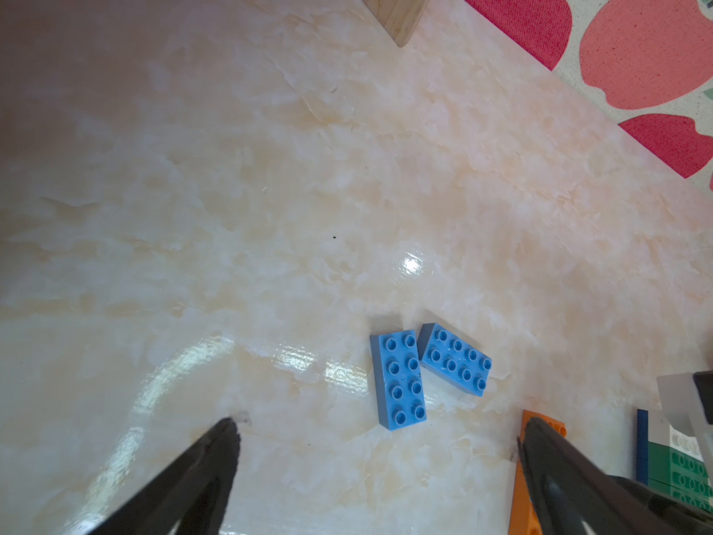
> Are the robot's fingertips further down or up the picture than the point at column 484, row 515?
up
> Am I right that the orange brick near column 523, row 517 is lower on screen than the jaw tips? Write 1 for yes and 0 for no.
1
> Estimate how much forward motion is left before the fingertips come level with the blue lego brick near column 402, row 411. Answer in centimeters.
8.5 cm
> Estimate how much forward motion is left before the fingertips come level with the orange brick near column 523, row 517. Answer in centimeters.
6.9 cm
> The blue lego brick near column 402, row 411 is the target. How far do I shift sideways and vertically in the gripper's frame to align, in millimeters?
13 mm right and 100 mm down
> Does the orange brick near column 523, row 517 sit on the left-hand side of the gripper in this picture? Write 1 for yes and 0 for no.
0
